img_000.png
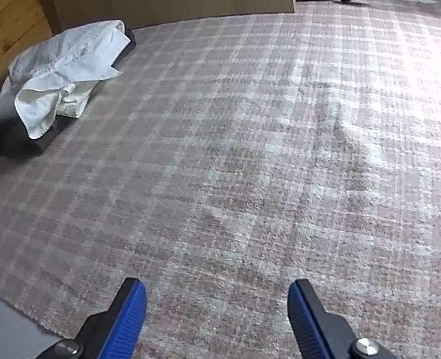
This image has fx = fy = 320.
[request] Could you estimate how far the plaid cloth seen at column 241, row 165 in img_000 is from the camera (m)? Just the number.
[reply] 0.309
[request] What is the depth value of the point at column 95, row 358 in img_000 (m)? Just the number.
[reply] 0.068
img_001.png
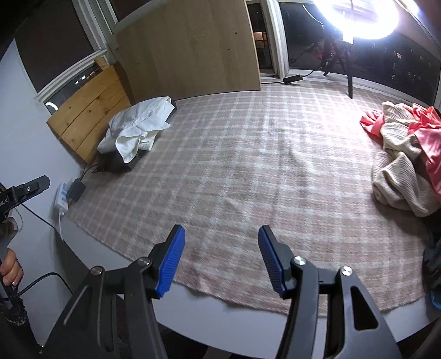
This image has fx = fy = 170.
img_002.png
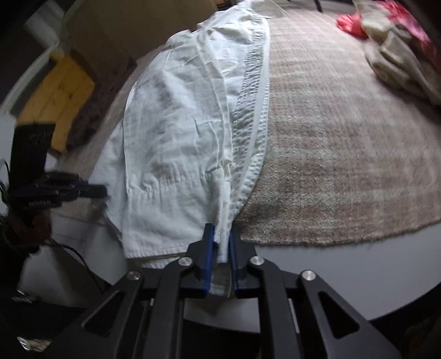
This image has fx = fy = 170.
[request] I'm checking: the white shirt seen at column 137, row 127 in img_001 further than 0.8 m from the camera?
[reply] Nope
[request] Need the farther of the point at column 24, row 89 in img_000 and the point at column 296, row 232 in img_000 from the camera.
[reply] point at column 24, row 89 in img_000
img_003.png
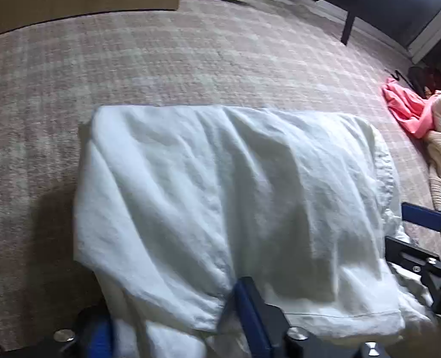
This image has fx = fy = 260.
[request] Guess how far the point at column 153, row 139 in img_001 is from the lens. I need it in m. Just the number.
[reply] 0.443
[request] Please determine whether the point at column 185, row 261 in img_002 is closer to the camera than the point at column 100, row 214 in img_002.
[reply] Yep
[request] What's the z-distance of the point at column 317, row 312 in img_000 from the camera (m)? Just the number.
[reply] 0.089
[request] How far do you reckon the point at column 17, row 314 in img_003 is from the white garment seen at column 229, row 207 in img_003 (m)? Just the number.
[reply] 0.122
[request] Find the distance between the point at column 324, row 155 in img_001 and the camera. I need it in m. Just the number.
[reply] 0.287
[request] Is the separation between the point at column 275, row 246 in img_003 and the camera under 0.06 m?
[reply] Nope
